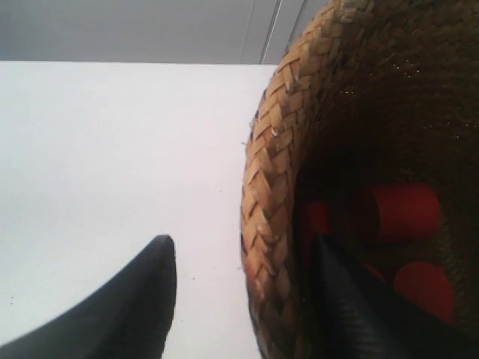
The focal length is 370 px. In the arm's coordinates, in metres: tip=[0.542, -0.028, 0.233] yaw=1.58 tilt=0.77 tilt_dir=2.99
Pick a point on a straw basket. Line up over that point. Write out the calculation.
Straw basket: at (370, 101)
Where the gripper would land: (243, 261)
Offset right in the image ≈ 0.085 m
Offset up in the image ≈ 0.102 m
Image right, in the arm's axes = (cos(yaw), sin(yaw)) = (cos(1.58), sin(1.58)) = (-0.009, 1.000)
Image up, in the arm's axes = (-sin(yaw), cos(yaw)) = (-1.000, -0.009)
Move = offset right * image right + offset up * image up = 0.085 * (-0.009, 1.000) + 0.102 * (-1.000, -0.009) = (-0.103, 0.084) m
Target = tip + move = (0.542, -0.028) + (-0.103, 0.084) = (0.439, 0.056) m
Distance to move = sqrt((-0.103)^2 + 0.084^2) = 0.133 m
Lined up before moving (within 0.02 m)? 0.133 >= 0.02, so no
